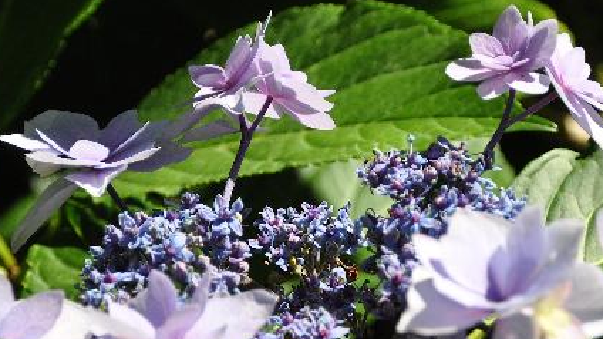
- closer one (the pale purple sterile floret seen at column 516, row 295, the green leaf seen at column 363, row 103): pale purple sterile floret
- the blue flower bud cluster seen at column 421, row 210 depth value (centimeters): 37.8
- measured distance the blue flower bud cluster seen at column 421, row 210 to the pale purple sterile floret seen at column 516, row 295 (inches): 2.2
